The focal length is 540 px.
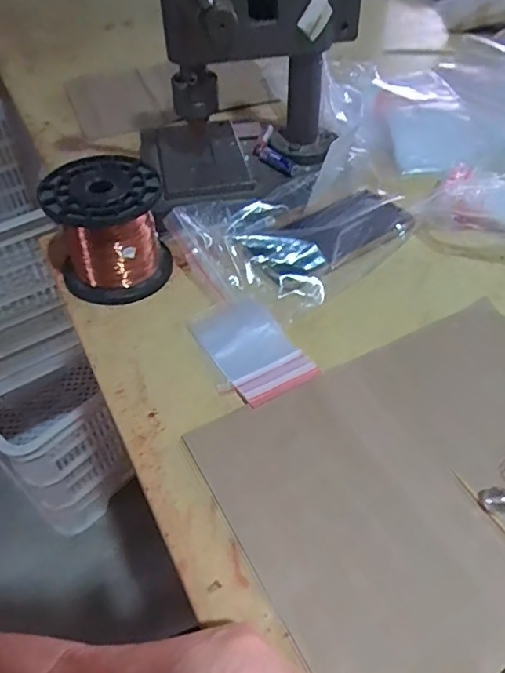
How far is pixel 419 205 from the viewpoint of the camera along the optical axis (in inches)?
21.12

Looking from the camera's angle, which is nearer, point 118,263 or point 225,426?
point 225,426

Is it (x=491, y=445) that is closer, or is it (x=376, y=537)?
(x=376, y=537)

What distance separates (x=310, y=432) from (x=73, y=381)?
1.070 m

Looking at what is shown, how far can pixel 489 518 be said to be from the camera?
1.079 ft

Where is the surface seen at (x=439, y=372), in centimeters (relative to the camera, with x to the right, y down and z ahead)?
(13.8, 2.7, 39.9)

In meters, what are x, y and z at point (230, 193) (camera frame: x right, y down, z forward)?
(-0.022, -0.142, 0.536)

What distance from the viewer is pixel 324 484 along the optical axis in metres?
0.348

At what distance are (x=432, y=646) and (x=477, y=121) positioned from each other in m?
0.586

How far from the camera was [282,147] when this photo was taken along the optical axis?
0.584 metres

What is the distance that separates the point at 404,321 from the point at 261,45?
28.5 cm

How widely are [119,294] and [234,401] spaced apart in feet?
0.502

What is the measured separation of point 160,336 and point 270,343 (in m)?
0.090

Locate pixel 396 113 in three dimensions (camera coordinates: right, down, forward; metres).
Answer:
(0.177, -0.275, 0.667)

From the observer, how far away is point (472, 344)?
0.421 metres

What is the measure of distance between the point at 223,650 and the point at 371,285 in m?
0.340

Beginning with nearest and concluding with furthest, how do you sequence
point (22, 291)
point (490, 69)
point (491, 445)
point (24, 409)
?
point (491, 445) → point (490, 69) → point (22, 291) → point (24, 409)

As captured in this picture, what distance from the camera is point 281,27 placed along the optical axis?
0.495 meters

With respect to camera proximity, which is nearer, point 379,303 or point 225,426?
point 225,426

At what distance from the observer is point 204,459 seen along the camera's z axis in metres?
0.359

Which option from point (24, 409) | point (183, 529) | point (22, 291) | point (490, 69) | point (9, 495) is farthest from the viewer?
point (24, 409)

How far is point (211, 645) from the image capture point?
21.4 cm

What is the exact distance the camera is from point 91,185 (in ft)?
1.440
